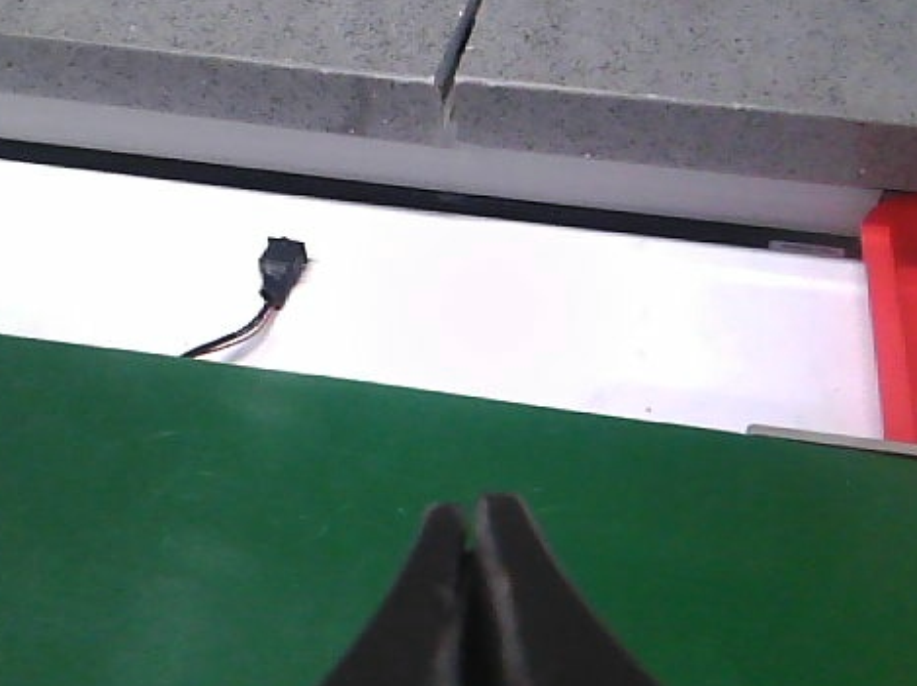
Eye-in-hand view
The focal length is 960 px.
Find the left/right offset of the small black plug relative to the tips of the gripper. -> Left: 10 centimetres
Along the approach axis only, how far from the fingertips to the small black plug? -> ~38 centimetres
